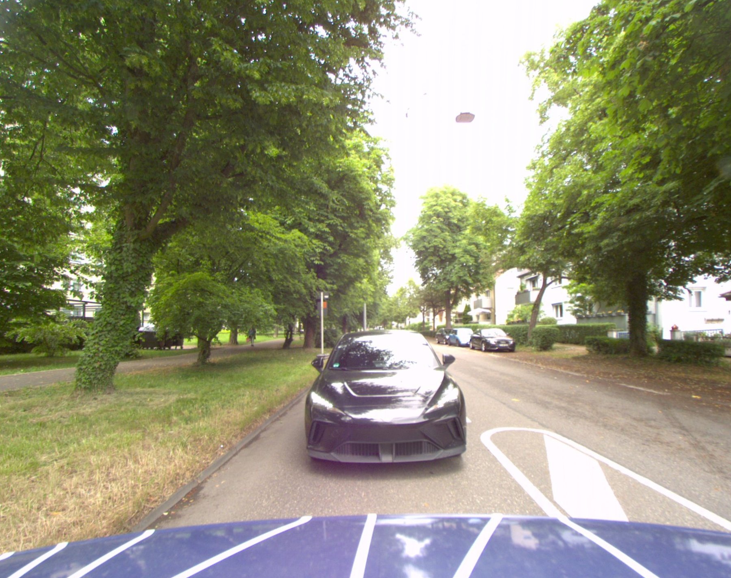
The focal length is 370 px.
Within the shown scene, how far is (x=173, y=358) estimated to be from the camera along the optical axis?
17382 mm

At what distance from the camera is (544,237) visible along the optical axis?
1566 cm

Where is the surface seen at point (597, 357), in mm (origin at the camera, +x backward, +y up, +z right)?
(-15124, -2910, 9781)

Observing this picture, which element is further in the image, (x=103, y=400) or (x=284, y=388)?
(x=284, y=388)

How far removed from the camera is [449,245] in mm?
36618

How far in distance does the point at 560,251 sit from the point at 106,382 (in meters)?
13.5

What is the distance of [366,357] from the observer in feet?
22.7

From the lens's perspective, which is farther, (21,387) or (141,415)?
(21,387)

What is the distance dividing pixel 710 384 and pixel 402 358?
9317 mm

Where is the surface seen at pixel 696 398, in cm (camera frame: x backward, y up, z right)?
(-756, -234, 709)

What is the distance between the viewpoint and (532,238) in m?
16.3

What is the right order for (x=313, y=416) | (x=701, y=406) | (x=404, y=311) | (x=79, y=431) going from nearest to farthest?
(x=313, y=416)
(x=79, y=431)
(x=701, y=406)
(x=404, y=311)

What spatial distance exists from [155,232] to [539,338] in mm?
19406

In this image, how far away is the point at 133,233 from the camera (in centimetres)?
625

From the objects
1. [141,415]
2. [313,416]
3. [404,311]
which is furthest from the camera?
[404,311]

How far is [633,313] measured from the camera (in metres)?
13.3

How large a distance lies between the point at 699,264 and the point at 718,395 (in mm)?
8916

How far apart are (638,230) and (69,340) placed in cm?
2575

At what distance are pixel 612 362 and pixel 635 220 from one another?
6.78m

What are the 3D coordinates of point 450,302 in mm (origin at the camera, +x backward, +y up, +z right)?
(-42151, -1684, 9806)

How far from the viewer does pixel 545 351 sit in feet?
66.1

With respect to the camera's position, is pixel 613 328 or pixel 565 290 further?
pixel 565 290

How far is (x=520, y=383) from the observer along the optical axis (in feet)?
33.0
